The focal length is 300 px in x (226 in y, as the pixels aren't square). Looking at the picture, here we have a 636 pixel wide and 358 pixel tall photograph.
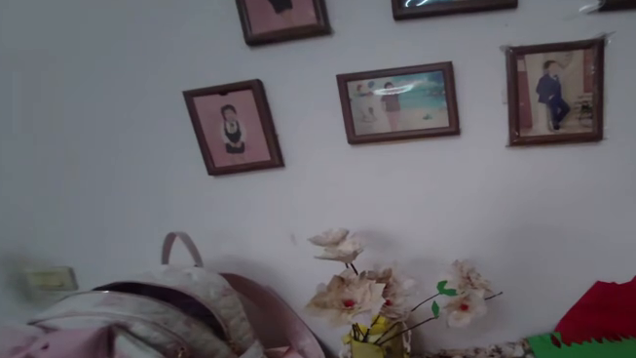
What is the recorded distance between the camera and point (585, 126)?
1.384 ft

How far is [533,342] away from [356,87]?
69.2cm

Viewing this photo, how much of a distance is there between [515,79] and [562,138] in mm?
152

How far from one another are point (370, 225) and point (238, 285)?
0.307 meters

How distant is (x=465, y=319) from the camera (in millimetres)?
370

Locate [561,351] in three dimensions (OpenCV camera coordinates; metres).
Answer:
(0.387, 0.378, 0.346)

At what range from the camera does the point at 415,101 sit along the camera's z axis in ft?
1.816

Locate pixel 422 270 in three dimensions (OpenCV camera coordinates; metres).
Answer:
(0.189, 0.234, 0.543)

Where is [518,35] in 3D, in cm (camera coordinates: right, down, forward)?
(32.2, -31.6, 49.6)

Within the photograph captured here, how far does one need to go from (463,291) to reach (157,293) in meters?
0.555

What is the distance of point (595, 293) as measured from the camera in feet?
1.250

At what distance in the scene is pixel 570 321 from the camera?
0.390 meters

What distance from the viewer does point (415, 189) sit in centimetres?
54.7

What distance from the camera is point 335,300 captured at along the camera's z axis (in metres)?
0.321

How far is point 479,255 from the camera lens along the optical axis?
486 mm

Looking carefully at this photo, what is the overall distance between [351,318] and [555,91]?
543mm

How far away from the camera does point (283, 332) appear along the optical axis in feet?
2.056

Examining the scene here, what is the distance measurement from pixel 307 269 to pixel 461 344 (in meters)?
0.378
